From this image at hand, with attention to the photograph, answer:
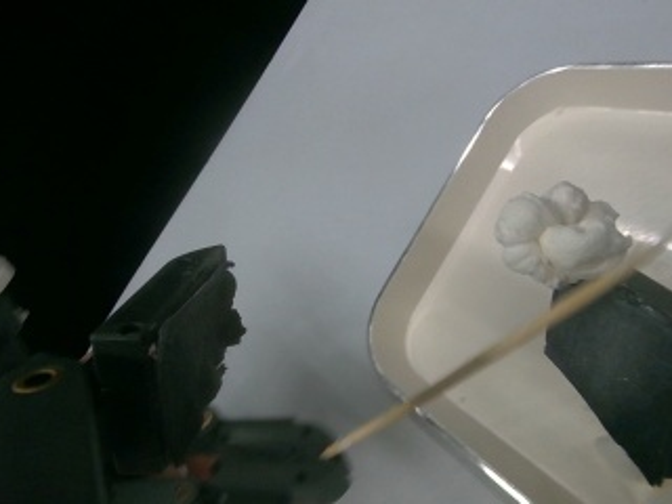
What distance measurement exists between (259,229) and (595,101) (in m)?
0.229

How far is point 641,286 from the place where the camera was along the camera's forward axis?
77mm

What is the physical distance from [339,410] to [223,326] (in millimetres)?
138

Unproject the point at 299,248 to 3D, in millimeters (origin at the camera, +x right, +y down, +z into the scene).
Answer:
(-23, -2, 293)

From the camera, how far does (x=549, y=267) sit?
84 mm

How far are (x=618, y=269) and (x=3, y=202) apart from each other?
76.8cm

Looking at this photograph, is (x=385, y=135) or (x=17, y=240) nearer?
(x=385, y=135)

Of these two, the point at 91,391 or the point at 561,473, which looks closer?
the point at 91,391

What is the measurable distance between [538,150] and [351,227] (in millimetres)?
109

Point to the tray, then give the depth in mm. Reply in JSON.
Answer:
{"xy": [393, 316], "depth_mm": 204}

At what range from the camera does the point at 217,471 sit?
13.5 cm

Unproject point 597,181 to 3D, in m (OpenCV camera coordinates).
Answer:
(0.101, -0.027, 0.174)

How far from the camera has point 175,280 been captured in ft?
0.272

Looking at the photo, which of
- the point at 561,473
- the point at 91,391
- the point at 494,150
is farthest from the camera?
the point at 494,150

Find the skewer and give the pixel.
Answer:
[486,353]

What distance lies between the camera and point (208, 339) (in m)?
0.086

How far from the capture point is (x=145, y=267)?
1.513 feet

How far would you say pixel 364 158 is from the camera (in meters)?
0.288

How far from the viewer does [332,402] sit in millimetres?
220
